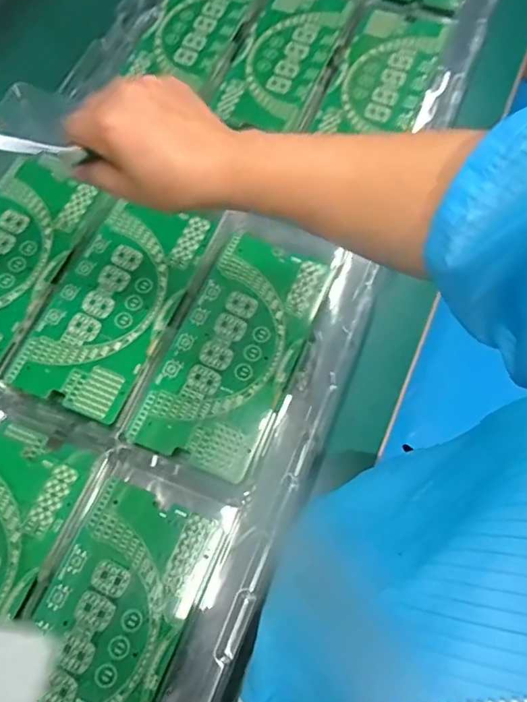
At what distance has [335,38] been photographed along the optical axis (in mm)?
701

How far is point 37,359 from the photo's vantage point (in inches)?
19.42

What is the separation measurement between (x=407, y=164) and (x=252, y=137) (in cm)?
10.2

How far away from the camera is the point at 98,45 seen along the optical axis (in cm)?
71.3

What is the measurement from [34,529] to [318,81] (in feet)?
1.964

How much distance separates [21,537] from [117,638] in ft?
0.393

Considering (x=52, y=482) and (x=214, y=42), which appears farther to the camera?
(x=214, y=42)

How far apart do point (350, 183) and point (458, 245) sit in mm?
77

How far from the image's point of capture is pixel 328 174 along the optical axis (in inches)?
13.12

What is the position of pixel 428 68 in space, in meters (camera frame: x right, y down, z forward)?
(0.200, -0.335, 0.674)

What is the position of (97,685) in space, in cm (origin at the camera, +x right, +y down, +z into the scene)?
(-12.9, 26.1, 37.9)

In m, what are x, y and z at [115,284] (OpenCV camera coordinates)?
(-0.147, -0.062, 0.531)

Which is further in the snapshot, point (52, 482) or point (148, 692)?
point (52, 482)

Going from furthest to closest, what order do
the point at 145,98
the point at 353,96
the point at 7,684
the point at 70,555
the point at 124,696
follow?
the point at 353,96, the point at 70,555, the point at 124,696, the point at 145,98, the point at 7,684

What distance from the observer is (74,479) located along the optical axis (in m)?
0.458

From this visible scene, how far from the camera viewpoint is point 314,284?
1.749 feet

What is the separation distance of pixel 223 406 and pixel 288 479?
89 mm

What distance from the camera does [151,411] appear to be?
0.473 m

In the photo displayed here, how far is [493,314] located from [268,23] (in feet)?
1.918

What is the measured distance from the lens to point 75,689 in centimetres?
37.7

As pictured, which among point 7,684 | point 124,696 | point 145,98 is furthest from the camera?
point 124,696

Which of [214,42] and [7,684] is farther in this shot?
[214,42]

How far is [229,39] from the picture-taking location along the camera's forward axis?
710 mm
